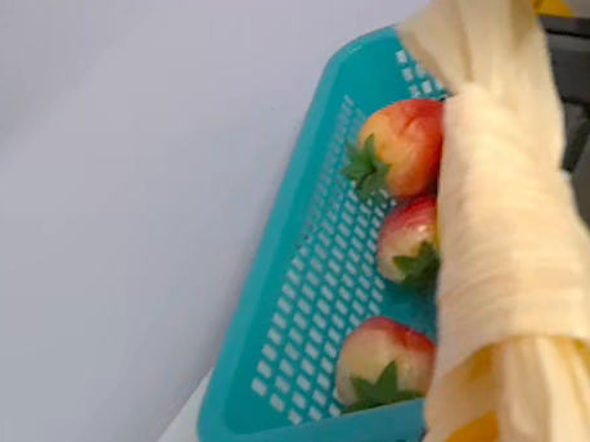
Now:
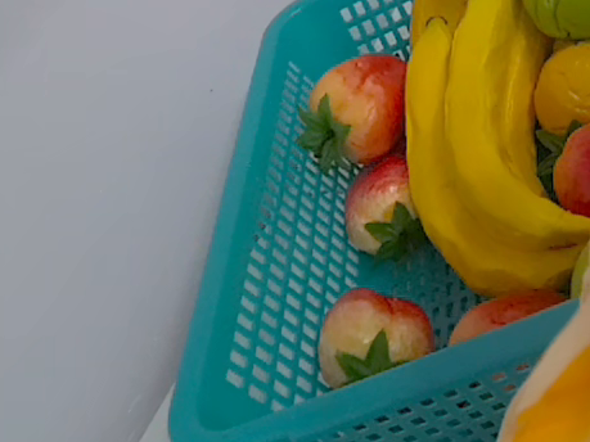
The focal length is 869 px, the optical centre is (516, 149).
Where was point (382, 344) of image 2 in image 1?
[392, 374]
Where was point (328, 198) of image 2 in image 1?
[364, 227]
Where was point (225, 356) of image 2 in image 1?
[253, 365]
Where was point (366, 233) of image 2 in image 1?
[394, 264]
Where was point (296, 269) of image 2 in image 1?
[326, 290]
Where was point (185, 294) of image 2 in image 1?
[228, 292]
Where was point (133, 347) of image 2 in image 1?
[176, 335]
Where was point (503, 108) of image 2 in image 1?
hidden
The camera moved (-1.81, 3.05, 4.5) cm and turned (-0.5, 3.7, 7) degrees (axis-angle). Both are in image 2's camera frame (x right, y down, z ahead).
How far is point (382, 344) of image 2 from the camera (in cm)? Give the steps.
Same point in image 1: (392, 374)
Lens distortion: small, but non-square pixels can throw off triangulation
Depth by eye ≈ 42.2 cm
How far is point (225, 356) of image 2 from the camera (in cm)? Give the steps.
Same point in image 1: (253, 365)
Lens distortion: small, but non-square pixels can throw off triangulation
Depth by eye ≈ 39.4 cm
